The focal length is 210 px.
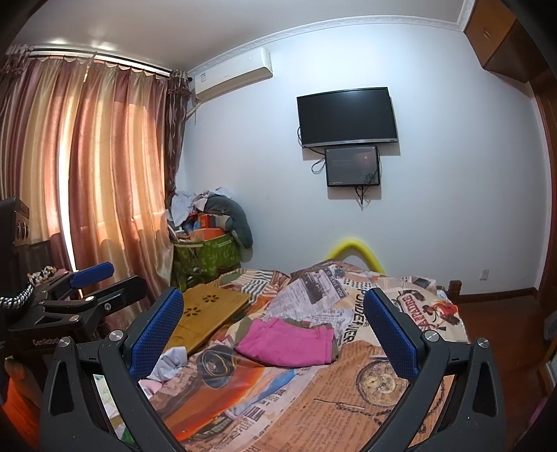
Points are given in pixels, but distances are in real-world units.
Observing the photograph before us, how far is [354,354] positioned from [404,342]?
0.508 m

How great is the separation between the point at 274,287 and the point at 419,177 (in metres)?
1.287

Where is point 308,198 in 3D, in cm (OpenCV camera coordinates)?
(29.1, -26.0, 169.2)

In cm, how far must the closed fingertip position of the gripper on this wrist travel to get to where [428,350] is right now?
9.4

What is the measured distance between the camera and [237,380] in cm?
43.3

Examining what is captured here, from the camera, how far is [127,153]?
4.842ft

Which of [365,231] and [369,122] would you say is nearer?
[369,122]

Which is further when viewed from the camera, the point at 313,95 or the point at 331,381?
the point at 313,95

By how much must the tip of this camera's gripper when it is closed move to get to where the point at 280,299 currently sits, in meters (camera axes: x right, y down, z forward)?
(0.031, 0.248, 0.727)

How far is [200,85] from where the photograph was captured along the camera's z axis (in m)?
1.769

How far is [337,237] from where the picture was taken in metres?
1.649

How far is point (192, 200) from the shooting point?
204.2cm

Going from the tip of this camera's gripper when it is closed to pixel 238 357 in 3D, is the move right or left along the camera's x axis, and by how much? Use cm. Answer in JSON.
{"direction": "left", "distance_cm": 9.5}

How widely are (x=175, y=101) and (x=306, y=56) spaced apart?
1.438 metres

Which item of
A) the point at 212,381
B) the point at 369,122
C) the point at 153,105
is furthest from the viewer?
the point at 153,105

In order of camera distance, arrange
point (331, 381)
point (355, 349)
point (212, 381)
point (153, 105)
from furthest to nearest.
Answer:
point (153, 105) → point (355, 349) → point (212, 381) → point (331, 381)

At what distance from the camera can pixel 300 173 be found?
5.510 feet

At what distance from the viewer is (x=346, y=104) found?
4.374 ft

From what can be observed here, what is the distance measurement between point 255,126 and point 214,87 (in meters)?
0.653

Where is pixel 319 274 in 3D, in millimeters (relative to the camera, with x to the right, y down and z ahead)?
(205, 193, 908)

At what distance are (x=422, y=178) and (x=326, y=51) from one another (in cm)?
132.4

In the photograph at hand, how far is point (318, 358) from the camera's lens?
475 mm

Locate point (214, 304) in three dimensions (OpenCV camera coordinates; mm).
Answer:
(-262, 336, 911)

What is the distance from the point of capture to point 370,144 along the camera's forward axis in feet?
4.426

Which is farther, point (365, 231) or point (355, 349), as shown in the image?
point (365, 231)

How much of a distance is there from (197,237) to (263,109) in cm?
125.2

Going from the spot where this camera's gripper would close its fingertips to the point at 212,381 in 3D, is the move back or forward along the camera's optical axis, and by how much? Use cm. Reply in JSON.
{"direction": "forward", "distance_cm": 29.5}
